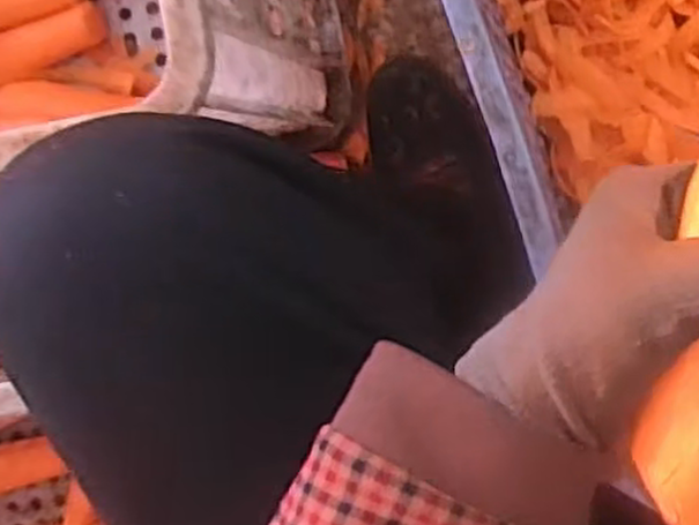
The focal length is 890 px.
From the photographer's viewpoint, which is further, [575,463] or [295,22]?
[295,22]

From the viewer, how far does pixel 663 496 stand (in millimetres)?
290

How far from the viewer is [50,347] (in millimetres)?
315

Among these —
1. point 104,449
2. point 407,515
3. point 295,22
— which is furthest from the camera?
point 295,22

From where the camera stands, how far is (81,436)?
1.083 feet

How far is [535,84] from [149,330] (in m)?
0.396

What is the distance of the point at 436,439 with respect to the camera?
289mm

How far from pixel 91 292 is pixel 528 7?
42.1cm

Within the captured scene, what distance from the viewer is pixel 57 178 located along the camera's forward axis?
0.991 ft

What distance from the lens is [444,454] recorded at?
11.35 inches

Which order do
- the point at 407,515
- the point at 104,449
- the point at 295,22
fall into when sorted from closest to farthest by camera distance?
the point at 407,515 → the point at 104,449 → the point at 295,22

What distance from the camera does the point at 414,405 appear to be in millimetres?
291

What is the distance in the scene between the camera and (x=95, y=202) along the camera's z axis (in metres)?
0.304

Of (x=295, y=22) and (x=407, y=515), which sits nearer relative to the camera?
(x=407, y=515)

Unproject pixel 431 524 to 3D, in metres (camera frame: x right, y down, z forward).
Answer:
(0.027, 0.082, 0.286)

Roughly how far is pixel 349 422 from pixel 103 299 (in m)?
0.091

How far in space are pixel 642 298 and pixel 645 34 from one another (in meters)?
0.397

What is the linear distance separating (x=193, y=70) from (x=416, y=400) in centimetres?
21.6

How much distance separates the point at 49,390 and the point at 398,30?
1.471 ft

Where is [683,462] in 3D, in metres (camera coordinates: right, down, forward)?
(0.110, 0.067, 0.285)

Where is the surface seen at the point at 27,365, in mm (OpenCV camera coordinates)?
(-102, 33, 319)

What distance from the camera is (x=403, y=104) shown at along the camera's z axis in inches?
25.62
